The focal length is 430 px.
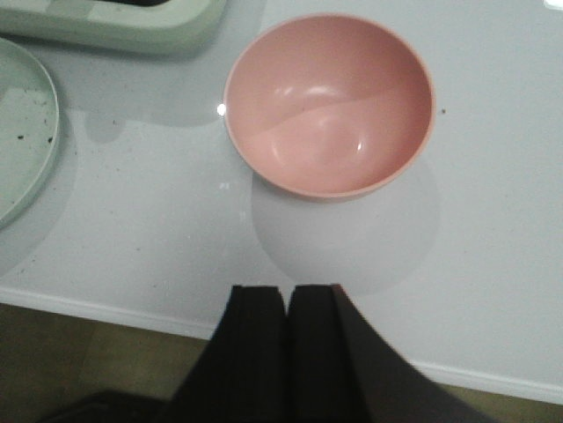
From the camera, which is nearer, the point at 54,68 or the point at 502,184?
the point at 502,184

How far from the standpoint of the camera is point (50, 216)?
0.320 metres

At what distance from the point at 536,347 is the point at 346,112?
203 mm

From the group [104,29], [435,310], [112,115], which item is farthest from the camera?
[112,115]

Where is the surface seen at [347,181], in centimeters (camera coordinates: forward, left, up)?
(30.7, -4.9, 1.4)

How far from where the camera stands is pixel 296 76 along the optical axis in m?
0.332

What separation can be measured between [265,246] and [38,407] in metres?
0.922

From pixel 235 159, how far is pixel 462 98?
0.185m

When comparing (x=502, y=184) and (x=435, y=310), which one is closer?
(x=435, y=310)

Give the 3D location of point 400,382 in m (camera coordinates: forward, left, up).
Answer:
(0.073, -0.020, -0.030)

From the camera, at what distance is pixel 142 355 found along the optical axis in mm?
852

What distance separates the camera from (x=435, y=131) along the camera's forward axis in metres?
0.336

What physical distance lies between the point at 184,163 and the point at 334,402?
278 mm

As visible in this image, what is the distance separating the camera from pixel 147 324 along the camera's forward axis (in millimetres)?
291

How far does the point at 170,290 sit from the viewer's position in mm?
297

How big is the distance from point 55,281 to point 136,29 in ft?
0.604

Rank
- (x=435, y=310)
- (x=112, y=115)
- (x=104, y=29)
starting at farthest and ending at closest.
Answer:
(x=112, y=115) → (x=104, y=29) → (x=435, y=310)

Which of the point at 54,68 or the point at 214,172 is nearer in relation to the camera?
the point at 214,172

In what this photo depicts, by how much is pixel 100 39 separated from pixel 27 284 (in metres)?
0.184

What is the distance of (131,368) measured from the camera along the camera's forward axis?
33.74 inches

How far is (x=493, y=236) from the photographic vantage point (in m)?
0.304

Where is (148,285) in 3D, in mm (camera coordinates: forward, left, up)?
(299, 90, -58)

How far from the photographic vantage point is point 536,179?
12.54 inches
